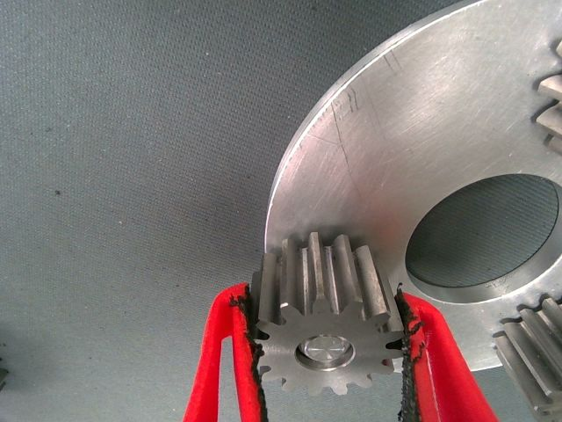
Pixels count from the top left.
What's the camera depth reading for point [494, 109]? Roughly is fine. Say it as you would aloud.
eighty-three millimetres

Give the depth of point [80, 149] relative to the camera. Roughly is fine. Say it as you would aloud.
ninety-five millimetres

What distance separates point [28, 356] from the camera? Roughly is fine. Say it as you would aloud.
one hundred forty-four millimetres

distance camera the smaller gear at [325, 325]
Roughly is fine. Say it as you would aloud.
eighty-five millimetres

Let me know the depth of point [184, 213]. Roughly is fine. Say it as you would aloud.
one hundred eight millimetres

farther from camera: point [34, 334] or point [463, 67]?
point [34, 334]

I want to know how far point [345, 318] is from the camera. Roughly is fine. Say it as you would aloud.
eighty-two millimetres

